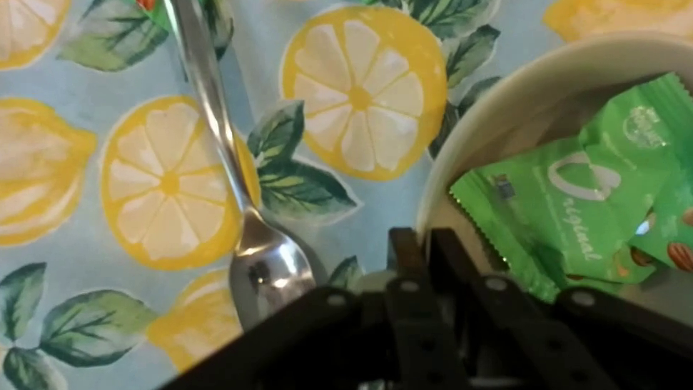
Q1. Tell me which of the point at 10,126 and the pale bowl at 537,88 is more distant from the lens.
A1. the point at 10,126

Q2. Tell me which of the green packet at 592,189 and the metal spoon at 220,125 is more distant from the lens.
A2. the metal spoon

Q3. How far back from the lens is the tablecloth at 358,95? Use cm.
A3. roughly 23.9 centimetres

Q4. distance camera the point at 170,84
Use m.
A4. roughly 0.241 metres

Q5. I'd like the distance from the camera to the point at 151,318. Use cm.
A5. roughly 24.3 centimetres

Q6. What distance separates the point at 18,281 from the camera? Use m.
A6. roughly 0.242 metres

